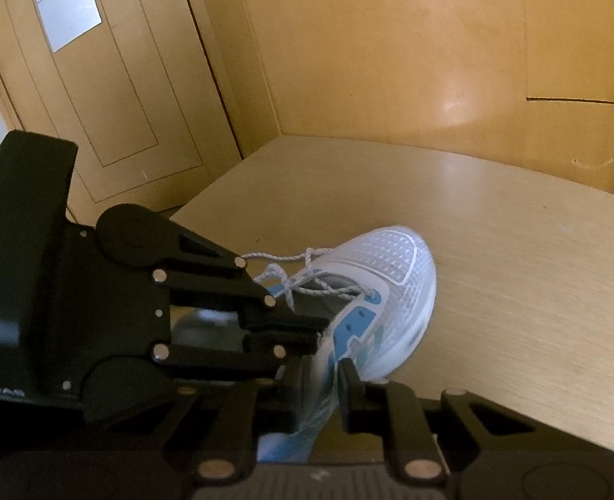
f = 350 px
Q: Quick one: the spot at pixel [85, 210] nearer the lens than the spot at pixel [381, 334]? Write 1 for yes and 0 for no.
A: 0
Q: Is the spot at pixel [599, 392] or the spot at pixel [377, 66] the nearer one?
A: spot at pixel [599, 392]
Q: What's nearer the camera in this picture, the spot at pixel [142, 218] or the spot at pixel [232, 482]?
A: spot at pixel [232, 482]
Q: Can you measure the spot at pixel [142, 218] to the spot at pixel [351, 444] (mm)?
A: 172
